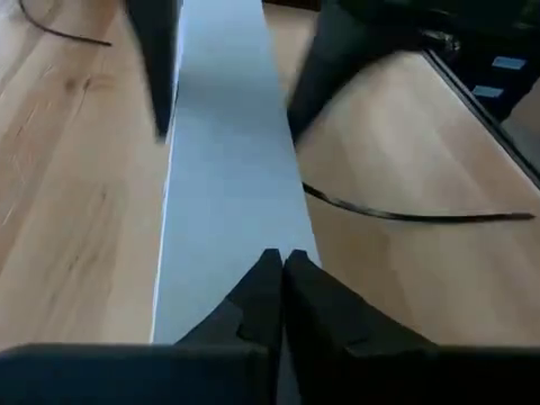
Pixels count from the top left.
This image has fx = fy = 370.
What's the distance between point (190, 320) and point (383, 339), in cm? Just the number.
5.3

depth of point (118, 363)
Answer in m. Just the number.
0.034

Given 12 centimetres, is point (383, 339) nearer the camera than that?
Yes

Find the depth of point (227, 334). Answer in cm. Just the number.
5.9

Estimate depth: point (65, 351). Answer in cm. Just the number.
3.3

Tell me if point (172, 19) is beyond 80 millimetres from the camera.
Yes

